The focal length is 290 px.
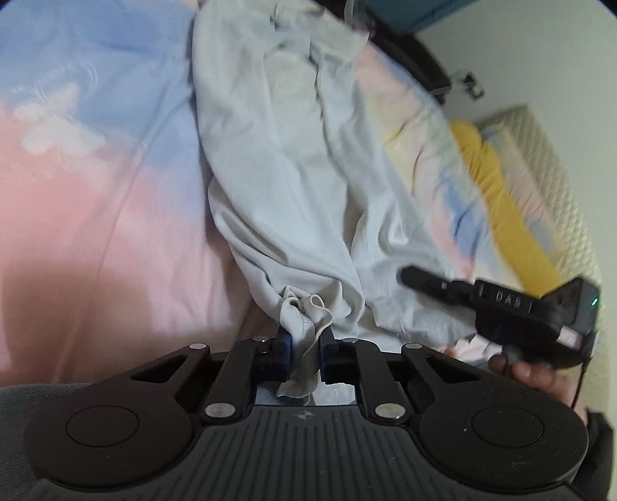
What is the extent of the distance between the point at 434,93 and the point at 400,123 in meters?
1.13

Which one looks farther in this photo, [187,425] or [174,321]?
[174,321]

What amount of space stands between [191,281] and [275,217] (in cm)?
6.6

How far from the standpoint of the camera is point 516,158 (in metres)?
1.04

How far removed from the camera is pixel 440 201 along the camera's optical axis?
0.58m

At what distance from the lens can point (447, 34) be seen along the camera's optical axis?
4.388 ft

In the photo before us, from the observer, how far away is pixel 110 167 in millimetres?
139

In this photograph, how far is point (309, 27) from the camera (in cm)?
37.3

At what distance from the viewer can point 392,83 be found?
2.030ft

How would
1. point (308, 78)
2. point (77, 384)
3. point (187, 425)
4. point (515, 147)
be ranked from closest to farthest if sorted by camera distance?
point (187, 425)
point (77, 384)
point (308, 78)
point (515, 147)

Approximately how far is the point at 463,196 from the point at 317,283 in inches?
29.12

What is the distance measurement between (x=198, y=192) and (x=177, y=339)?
0.10m

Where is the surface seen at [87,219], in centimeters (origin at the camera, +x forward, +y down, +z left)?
(12.4, -2.1, 11.9)

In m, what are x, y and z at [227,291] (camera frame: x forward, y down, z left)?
(0.184, 0.022, 0.051)

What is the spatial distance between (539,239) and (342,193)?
1195mm

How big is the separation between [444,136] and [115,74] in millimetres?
917

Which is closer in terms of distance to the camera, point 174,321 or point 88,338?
point 88,338

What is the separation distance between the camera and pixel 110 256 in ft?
0.43

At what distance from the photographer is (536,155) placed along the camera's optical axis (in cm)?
99.9

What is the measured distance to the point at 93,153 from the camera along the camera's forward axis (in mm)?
132

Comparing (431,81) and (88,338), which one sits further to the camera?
(431,81)

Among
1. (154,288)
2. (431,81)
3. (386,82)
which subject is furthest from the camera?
(431,81)

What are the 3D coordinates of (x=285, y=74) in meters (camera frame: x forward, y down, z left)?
(0.292, -0.218, 0.024)
